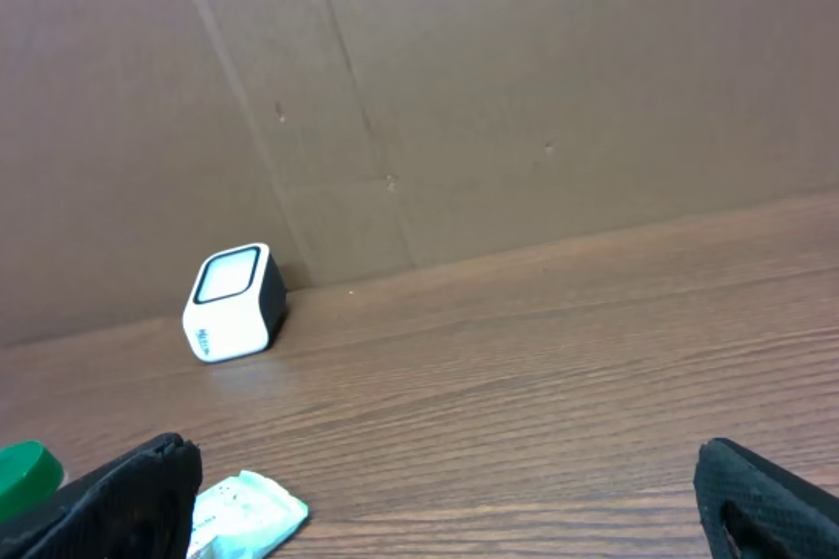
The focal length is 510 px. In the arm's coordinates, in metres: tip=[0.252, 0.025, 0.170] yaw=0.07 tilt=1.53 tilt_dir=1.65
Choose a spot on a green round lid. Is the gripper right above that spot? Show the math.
Green round lid: pixel (14, 479)
Where the gripper would land: below the image
Gap right in the image ≈ -0.311 m
Gap up in the image ≈ 0.151 m
Image right, in the arm's axes = (cos(yaw), sin(yaw)) = (cos(0.07), sin(0.07)) = (0.998, 0.070)
Image up, in the arm's axes = (-sin(yaw), cos(yaw)) = (-0.070, 0.998)
Move = gap right × image right + gap up × image up = -0.311 × (0.998, 0.070) + 0.151 × (-0.070, 0.998) = (-0.321, 0.129) m
Target = tip + move = (0.252, 0.025) + (-0.321, 0.129) = (-0.069, 0.154) m
Length of the move = √((-0.321)² + 0.129²) = 0.346 m
Lined up (within 0.02 m)? 0.346 ≥ 0.02, so no
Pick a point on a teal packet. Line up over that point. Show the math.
Teal packet: pixel (249, 514)
Where the gripper would land: below the image
Gap right in the image ≈ -0.179 m
Gap up in the image ≈ 0.147 m
Image right, in the arm's axes = (cos(yaw), sin(yaw)) = (cos(0.07), sin(0.07)) = (0.998, 0.070)
Image up, in the arm's axes = (-sin(yaw), cos(yaw)) = (-0.070, 0.998)
Move = gap right × image right + gap up × image up = -0.179 × (0.998, 0.070) + 0.147 × (-0.070, 0.998) = (-0.189, 0.134) m
Target = tip + move = (0.252, 0.025) + (-0.189, 0.134) = (0.063, 0.159) m
Length of the move = √((-0.189)² + 0.134²) = 0.232 m
Lined up before the move (within 0.02 m)? 0.232 ≥ 0.02, so no
